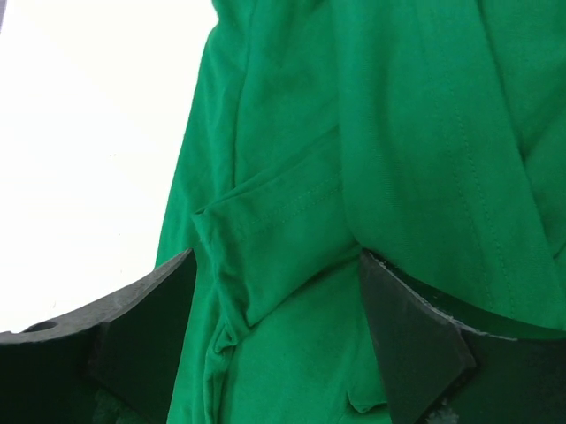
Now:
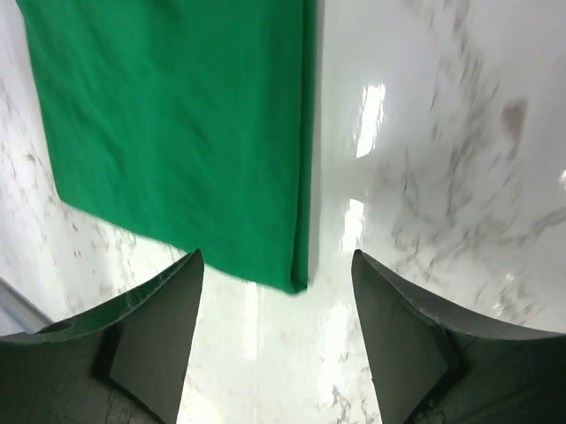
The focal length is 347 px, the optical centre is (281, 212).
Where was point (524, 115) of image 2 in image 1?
out of view
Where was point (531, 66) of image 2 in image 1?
out of view
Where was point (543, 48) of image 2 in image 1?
out of view
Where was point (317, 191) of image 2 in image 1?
out of view
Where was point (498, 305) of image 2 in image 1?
out of view
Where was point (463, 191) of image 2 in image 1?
out of view
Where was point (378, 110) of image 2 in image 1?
out of view
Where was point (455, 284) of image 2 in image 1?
out of view
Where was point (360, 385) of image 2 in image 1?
out of view
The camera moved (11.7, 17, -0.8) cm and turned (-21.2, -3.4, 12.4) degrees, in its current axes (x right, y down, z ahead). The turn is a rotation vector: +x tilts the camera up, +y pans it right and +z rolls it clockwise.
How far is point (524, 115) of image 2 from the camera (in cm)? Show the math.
In image 1: out of view, so can't triangulate
Estimated depth ≈ 12.0 cm
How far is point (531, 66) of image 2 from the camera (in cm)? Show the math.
In image 1: out of view, so can't triangulate
Estimated depth ≈ 11.4 cm
